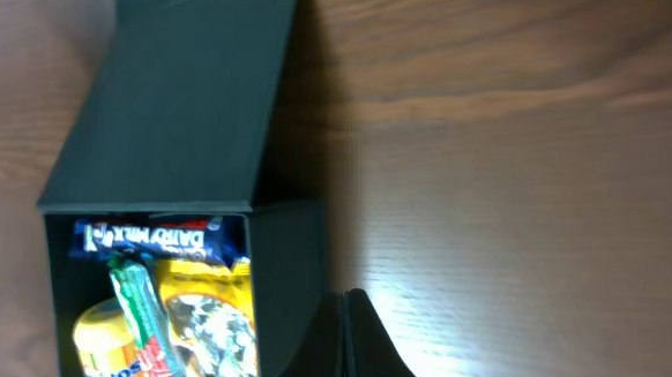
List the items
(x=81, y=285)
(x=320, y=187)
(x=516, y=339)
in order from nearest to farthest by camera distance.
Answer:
(x=516, y=339) → (x=320, y=187) → (x=81, y=285)

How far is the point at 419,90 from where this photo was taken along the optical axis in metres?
0.232

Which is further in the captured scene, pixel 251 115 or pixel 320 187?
pixel 320 187

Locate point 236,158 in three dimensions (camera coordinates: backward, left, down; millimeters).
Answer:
(-214, 57, -17)

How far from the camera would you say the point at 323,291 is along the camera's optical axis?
0.269 metres

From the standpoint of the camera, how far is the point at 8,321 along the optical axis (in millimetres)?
474

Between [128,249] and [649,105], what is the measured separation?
0.323m

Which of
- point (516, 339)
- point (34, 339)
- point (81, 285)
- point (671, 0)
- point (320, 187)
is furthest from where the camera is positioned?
point (34, 339)

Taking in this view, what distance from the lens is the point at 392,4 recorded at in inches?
9.21

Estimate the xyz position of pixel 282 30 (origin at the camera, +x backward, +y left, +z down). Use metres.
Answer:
(-0.239, 0.034, -0.102)

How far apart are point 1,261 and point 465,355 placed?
55.0cm

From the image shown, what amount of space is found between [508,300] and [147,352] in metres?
0.254

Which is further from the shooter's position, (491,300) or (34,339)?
(34,339)

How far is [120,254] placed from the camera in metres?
0.271

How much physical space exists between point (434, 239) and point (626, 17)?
0.155m

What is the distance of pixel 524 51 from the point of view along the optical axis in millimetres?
205

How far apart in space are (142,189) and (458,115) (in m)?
0.203

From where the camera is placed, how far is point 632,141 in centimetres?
18.9

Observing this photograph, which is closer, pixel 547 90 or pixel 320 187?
pixel 547 90

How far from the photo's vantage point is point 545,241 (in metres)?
0.210

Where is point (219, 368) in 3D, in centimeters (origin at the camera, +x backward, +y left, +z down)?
(-25.4, 7.8, 12.2)

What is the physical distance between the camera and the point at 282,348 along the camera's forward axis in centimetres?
22.1

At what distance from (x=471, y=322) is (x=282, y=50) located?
206 mm
